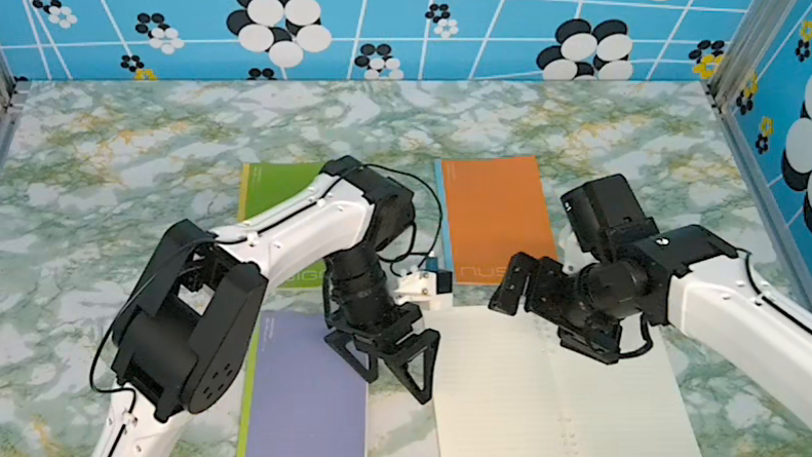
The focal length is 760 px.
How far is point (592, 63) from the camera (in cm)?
123.9
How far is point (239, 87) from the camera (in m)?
1.235
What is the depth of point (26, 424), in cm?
88.5
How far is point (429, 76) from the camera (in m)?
1.258
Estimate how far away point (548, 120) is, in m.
1.194
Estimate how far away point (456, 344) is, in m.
0.871
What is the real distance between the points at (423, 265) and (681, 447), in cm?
36.2
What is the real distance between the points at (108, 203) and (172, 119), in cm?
17.5
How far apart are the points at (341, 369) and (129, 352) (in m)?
0.352
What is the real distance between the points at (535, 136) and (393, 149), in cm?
22.2
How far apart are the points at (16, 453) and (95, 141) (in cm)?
47.2
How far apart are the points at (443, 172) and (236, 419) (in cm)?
45.9
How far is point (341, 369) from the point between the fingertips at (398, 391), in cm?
7.3
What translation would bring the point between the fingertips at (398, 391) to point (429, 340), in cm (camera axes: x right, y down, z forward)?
2.6, -7.3, -6.1
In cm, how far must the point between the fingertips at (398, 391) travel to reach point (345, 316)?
12.1
